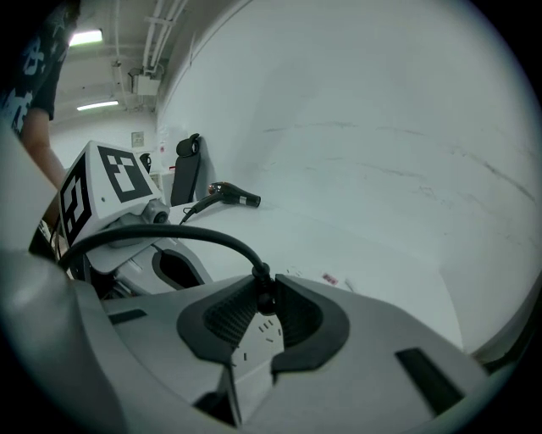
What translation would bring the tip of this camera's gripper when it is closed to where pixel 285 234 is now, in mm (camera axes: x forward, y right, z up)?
(226, 47, 1)

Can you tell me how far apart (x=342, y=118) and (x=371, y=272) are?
399 millimetres

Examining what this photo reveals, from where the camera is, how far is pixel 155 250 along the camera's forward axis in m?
0.098

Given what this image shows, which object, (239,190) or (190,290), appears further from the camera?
(239,190)

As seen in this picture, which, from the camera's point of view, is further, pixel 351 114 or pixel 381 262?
pixel 351 114

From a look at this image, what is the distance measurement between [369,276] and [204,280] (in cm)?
28.4

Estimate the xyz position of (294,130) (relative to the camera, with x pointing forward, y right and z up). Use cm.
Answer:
(38.8, 8.1, 28.5)

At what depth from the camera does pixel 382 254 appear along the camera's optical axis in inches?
10.08

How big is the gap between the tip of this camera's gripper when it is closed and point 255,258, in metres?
0.025

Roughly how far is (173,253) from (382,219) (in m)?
0.451

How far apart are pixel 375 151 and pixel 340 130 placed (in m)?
0.113

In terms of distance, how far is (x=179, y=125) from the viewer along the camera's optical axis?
3.806 feet

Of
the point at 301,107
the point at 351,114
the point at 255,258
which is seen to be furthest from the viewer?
the point at 301,107

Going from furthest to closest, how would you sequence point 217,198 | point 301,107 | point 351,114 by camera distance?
1. point 217,198
2. point 301,107
3. point 351,114

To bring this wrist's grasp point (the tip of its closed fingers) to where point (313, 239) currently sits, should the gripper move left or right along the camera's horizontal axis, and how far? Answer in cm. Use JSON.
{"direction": "right", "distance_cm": 11.8}

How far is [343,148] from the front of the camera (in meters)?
0.312

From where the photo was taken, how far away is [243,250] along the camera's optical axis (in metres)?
0.086

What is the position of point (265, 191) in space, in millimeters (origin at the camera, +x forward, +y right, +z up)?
(545, -21, 100)

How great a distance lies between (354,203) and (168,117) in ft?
9.507

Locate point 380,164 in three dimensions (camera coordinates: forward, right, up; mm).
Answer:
(261, 287, 129)

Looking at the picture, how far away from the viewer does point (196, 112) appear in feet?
2.700

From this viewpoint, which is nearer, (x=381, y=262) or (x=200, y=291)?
(x=200, y=291)

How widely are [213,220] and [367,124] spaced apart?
20.52 inches

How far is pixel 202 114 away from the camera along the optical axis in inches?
29.71

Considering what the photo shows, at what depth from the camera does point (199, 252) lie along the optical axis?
9.81 inches

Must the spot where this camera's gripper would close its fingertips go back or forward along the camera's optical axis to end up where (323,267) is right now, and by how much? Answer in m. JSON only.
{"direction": "forward", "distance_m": 0.123}

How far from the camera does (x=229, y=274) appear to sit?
20.6 centimetres
